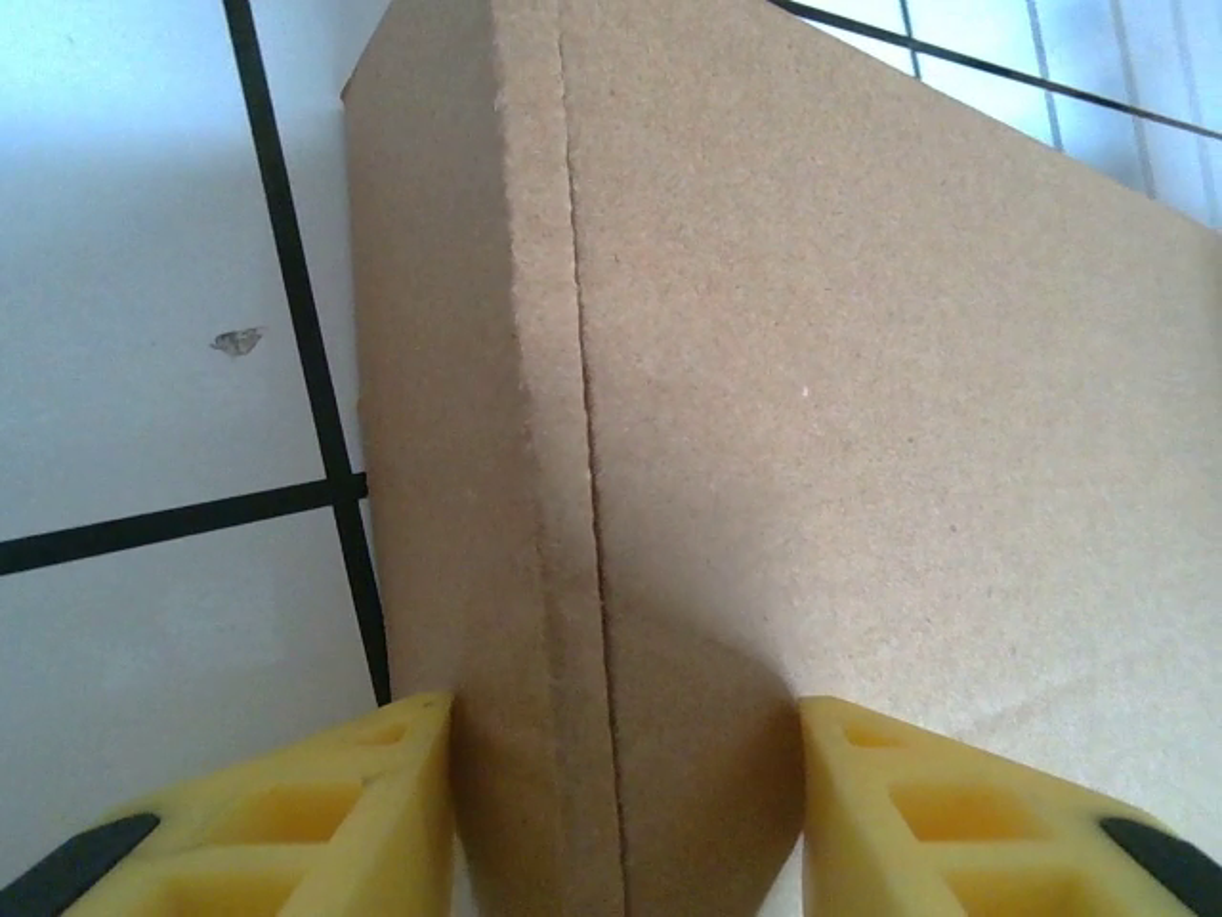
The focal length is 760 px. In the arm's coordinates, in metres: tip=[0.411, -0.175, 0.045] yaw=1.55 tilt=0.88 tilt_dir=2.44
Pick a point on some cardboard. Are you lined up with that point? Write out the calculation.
Cardboard: at (783, 383)
Where the gripper would land, going straight down: (618, 738)
Offset right in the image ≈ 0.013 m
Offset up in the image ≈ 0.044 m
Image right, in the arm's axes = (cos(yaw), sin(yaw)) = (cos(1.55), sin(1.55)) = (0.021, 1.000)
Image up, in the arm's axes = (-sin(yaw), cos(yaw)) = (-1.000, 0.021)
Move = offset right × image right + offset up × image up = 0.013 × (0.021, 1.000) + 0.044 × (-1.000, 0.021) = (-0.044, 0.014) m
Target = tip + move = (0.411, -0.175) + (-0.044, 0.014) = (0.367, -0.161) m
Length of the move = √((-0.044)² + 0.014²) = 0.046 m
Lined up (within 0.02 m)? 0.046 ≥ 0.02, so no
